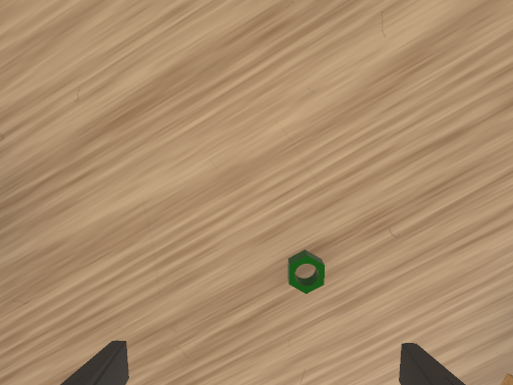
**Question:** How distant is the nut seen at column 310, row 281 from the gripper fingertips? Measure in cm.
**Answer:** 4.7 centimetres.

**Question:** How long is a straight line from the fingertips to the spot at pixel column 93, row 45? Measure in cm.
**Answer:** 14.7 centimetres.

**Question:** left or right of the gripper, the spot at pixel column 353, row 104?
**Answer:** Right.

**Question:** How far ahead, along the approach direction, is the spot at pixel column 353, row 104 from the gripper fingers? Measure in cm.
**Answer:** 4.6 centimetres.

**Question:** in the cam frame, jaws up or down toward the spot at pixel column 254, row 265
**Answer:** Up.

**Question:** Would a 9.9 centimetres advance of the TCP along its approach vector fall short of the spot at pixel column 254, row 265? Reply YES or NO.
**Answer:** NO.

